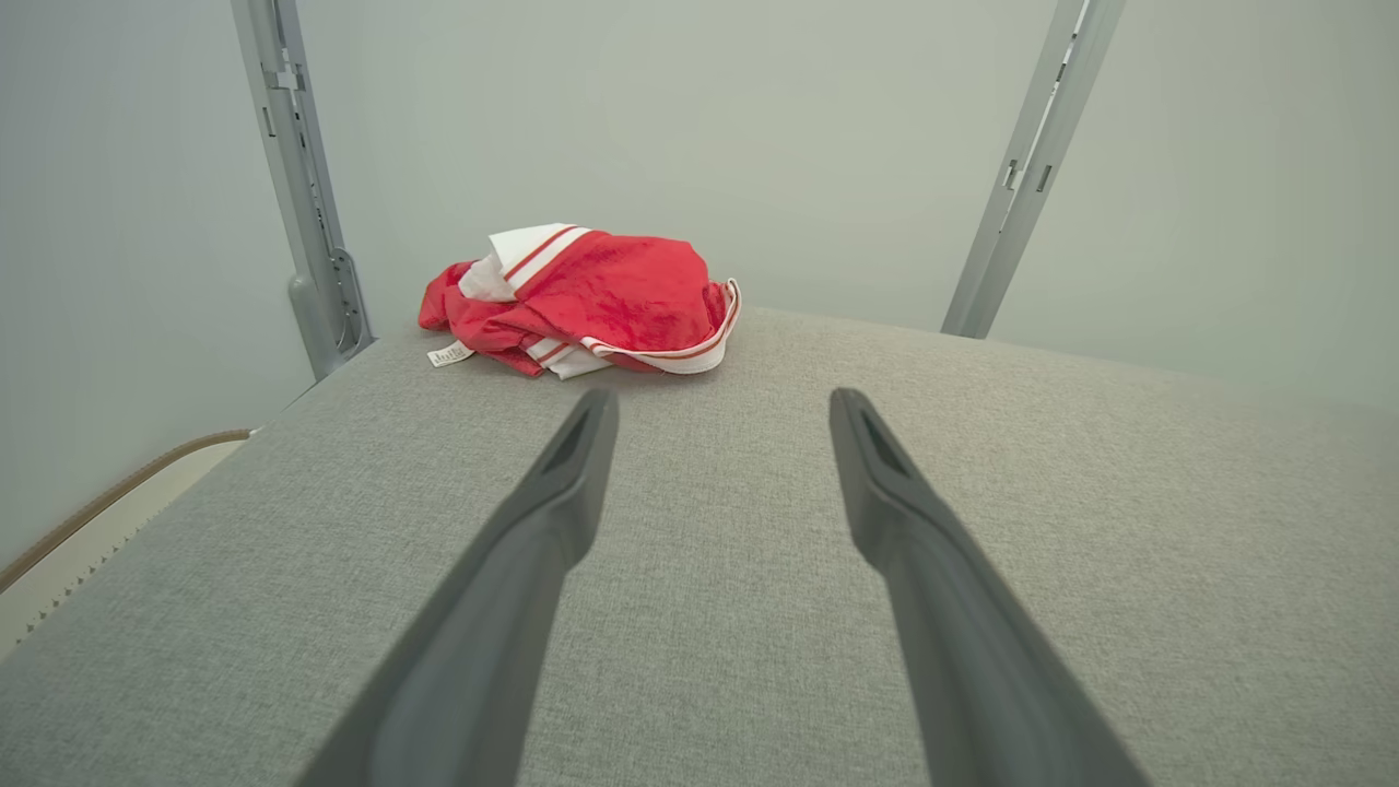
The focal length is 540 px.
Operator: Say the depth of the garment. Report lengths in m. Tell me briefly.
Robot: Roughly 0.362 meters.
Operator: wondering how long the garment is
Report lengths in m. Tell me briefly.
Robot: 0.246 meters end to end.
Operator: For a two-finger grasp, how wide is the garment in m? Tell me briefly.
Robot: Close to 0.101 meters.
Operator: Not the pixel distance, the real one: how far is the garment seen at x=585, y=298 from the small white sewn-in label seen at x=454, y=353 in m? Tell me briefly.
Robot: 0.112 meters
